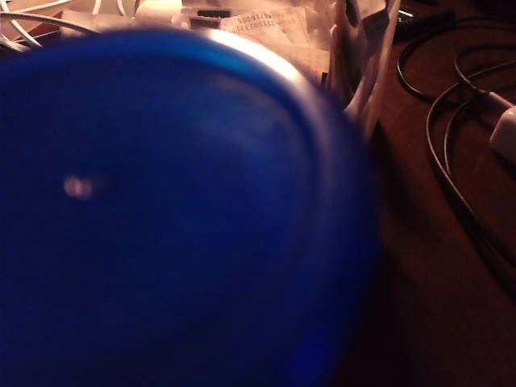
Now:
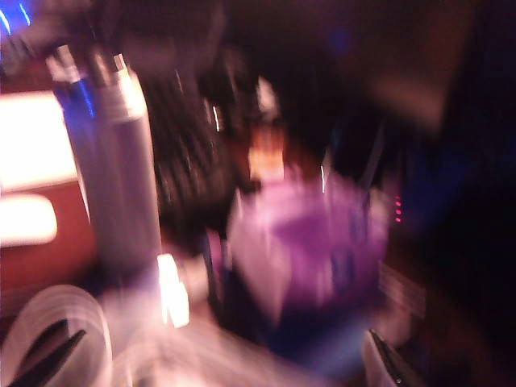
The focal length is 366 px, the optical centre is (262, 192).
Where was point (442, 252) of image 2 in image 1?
out of view
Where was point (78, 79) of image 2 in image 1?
out of view
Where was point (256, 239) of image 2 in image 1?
out of view
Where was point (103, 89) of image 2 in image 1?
out of view
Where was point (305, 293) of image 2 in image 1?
out of view
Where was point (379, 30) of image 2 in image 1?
out of view
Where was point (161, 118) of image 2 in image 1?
out of view
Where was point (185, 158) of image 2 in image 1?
out of view
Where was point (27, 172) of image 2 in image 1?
out of view
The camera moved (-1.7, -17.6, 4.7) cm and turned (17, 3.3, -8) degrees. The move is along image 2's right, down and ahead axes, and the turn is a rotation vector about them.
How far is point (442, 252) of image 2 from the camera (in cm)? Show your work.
Same point in image 1: out of view, so can't triangulate
Depth ≈ 44.5 cm
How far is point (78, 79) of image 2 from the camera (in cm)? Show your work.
Same point in image 1: out of view, so can't triangulate
Depth ≈ 29.8 cm
